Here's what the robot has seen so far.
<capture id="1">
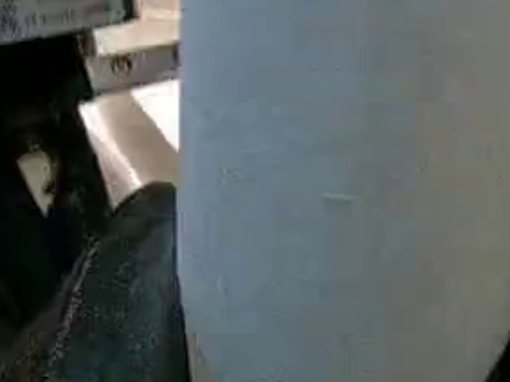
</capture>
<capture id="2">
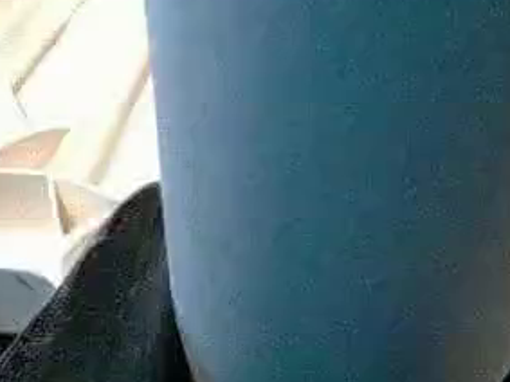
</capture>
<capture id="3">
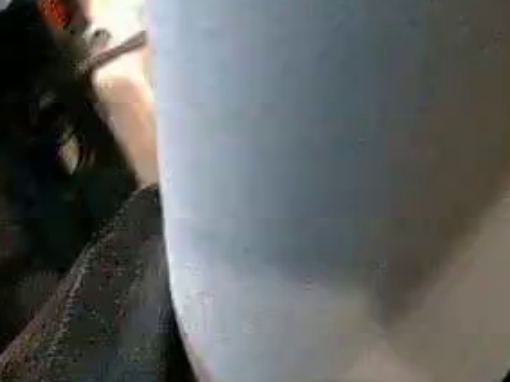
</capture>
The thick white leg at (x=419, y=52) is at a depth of 4.5 cm.
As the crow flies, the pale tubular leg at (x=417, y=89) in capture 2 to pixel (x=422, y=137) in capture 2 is 0.4 cm.
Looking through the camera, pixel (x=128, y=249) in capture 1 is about 7.5 cm away.
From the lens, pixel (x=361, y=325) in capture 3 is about 6.3 cm away.
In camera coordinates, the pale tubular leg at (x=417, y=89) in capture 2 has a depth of 4.5 cm.
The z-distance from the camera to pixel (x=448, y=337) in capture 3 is 6.6 cm.
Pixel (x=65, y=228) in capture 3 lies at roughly 25.0 cm from the camera.
